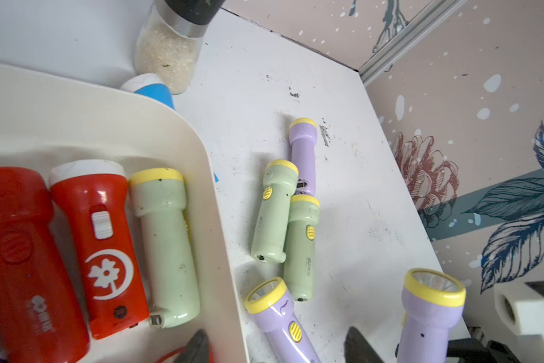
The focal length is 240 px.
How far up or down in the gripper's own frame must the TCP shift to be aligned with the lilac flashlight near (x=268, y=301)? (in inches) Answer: Down 3.7in
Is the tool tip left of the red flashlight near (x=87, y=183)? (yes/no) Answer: No
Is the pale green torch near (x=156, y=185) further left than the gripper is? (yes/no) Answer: Yes
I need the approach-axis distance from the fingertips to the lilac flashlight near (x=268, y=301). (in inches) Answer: 4.0in
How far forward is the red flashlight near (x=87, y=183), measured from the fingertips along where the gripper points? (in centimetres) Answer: 9.2cm
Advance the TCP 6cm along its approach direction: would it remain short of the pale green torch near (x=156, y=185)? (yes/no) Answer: Yes
